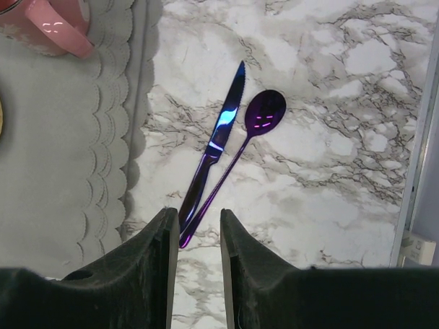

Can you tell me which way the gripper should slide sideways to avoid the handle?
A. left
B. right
B

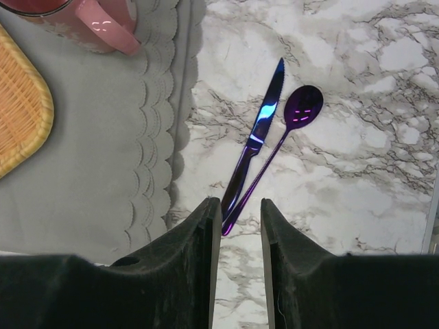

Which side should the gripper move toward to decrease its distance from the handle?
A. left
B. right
A

